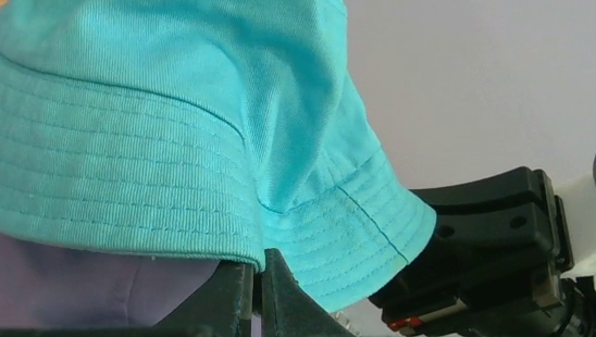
What is the distance between the camera and pixel (437,36), in cm? No need to be exact. Write numbers in words.
=> sixty-three centimetres
From the camera's point of view, is pixel (371,145) or pixel (434,34) farther away?
=> pixel (434,34)
Distance from pixel (371,145) to pixel (151,119), in cm? No need to be exact. Write numbers in words.
=> nine centimetres
How far away from the viewer does pixel (187,166) sit, in cm? No need to be exact. Write numbers in words.
=> twelve centimetres
